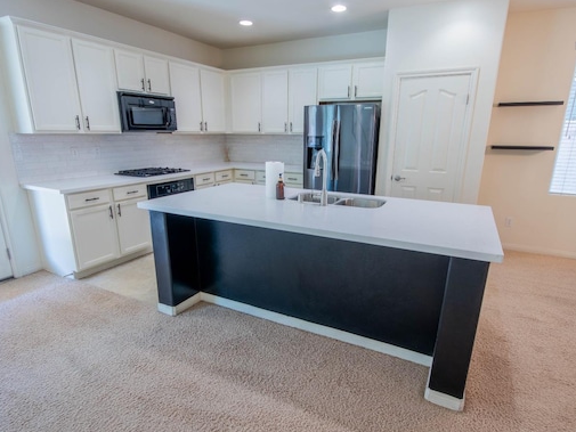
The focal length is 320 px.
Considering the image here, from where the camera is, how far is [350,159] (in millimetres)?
3712

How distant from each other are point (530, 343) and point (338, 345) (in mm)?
1352

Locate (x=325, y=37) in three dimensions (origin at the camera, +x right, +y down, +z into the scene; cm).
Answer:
(53, -248, 449)

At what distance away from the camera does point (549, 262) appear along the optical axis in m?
3.53

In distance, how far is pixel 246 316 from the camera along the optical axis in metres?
2.53

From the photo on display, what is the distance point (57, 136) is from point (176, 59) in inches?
65.9

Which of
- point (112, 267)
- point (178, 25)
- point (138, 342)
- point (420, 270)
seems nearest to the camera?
point (420, 270)

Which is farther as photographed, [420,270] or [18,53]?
[18,53]

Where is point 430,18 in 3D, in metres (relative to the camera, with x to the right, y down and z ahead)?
(1.45, -2.00, 3.24)

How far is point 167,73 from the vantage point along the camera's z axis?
4046 mm

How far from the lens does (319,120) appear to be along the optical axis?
3.80 metres

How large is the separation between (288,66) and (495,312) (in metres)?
3.85

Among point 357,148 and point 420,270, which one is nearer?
point 420,270

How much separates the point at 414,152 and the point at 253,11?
234cm

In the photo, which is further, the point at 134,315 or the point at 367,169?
the point at 367,169

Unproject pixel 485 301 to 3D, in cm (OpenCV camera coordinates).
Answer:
(173, 75, 274)

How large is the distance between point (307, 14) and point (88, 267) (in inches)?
137

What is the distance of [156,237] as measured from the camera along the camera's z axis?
2.43 meters

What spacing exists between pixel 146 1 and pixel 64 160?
1.81 metres

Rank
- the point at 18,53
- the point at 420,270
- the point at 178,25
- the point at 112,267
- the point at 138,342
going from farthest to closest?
the point at 178,25 → the point at 112,267 → the point at 18,53 → the point at 138,342 → the point at 420,270

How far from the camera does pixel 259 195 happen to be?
2.62m

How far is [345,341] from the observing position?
7.20 feet

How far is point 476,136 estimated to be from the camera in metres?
3.27
